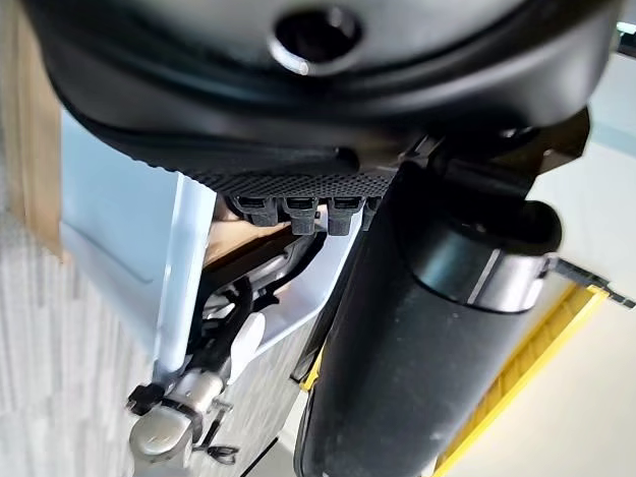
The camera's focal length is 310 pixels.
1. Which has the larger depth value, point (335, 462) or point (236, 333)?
Point (236, 333)
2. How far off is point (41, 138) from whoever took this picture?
~47.2 centimeters
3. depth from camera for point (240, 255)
~45.8 centimeters
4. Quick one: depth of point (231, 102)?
~4.8 centimeters
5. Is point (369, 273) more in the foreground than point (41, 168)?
Yes
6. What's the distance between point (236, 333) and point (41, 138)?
~41.0 centimeters
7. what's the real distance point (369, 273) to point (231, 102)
~3.8 centimeters
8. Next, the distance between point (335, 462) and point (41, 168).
~61.1 centimeters
